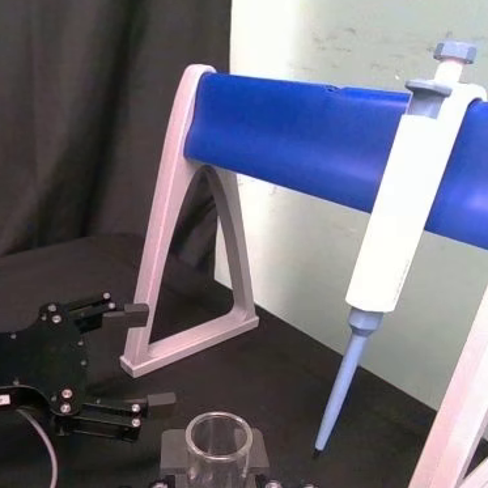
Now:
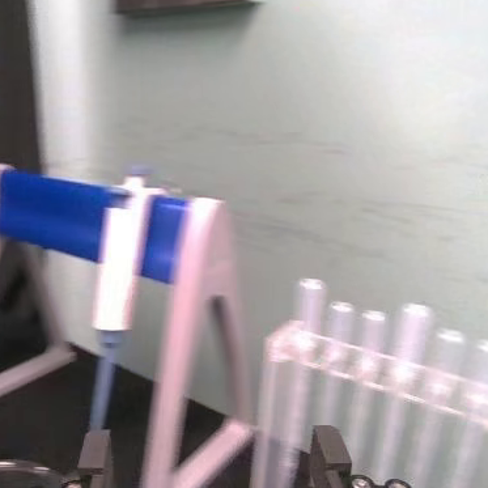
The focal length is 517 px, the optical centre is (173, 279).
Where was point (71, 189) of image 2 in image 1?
[310, 94]
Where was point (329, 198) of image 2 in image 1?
out of view
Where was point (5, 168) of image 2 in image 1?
[208, 70]
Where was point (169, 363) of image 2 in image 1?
[472, 376]
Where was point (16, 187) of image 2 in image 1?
[224, 95]
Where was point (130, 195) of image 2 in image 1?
[444, 94]
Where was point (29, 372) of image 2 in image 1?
[207, 336]
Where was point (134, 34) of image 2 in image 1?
out of view
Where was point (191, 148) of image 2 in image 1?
[426, 63]
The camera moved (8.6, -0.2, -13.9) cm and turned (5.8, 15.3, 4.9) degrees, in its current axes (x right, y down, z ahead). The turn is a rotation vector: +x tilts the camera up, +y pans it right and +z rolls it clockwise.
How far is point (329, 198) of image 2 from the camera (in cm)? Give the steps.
In image 1: out of view, so can't triangulate
Depth ≈ 76.2 cm
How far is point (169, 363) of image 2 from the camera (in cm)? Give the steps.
In image 1: (472, 376)
Lens distortion: small
With the camera's turn undone = (472, 376) rotated by (-5.8, -15.3, -4.9) degrees = (322, 400)
Disparity in x = 322 - 169 = 153 px
Pixels from centre = 322 - 173 = 149 px
Depth = (focal length × move right - pixels from centre × move ahead) / disparity = (517 × 8.6 - 149 × (-13.9)) / 153 = (4446.2 - (-2071.1)) / 153 = 6517.3 / 153 = 42.6 cm
